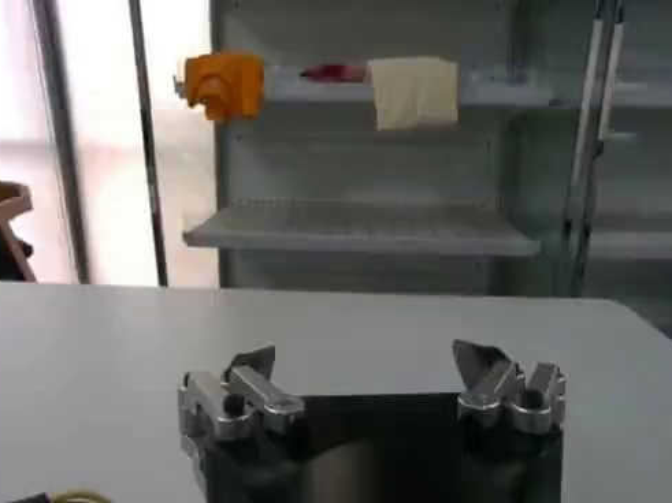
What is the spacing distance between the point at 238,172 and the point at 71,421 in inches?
48.50

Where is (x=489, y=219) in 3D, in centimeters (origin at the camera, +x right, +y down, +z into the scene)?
(46.0, -9.6, 133.8)

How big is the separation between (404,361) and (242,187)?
47.00 inches

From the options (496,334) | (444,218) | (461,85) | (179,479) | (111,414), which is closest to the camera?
(179,479)

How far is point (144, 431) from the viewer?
0.340 metres

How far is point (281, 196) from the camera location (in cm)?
152.5

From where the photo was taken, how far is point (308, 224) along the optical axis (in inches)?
49.71

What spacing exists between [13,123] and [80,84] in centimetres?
33.6

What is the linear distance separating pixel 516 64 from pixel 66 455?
1.455 m

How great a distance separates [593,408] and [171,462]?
330mm

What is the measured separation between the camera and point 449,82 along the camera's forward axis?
3.407ft

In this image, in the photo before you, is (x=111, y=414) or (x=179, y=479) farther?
(x=111, y=414)

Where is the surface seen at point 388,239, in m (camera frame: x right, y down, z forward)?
(0.132, -0.029, 1.134)

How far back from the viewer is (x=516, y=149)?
137.3cm

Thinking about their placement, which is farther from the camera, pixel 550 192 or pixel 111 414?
pixel 550 192

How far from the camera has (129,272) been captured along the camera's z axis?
1.919 metres

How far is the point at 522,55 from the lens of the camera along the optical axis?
1328 millimetres

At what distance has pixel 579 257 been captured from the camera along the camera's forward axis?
3.333 ft

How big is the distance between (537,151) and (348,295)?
1.015 m

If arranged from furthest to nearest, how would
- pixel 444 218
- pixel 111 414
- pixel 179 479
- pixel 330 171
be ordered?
pixel 330 171 > pixel 444 218 > pixel 111 414 > pixel 179 479

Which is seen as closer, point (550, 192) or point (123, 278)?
point (550, 192)

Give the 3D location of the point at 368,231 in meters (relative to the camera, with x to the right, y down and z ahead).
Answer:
(0.088, -0.052, 1.193)

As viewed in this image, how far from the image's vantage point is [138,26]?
3.183 feet
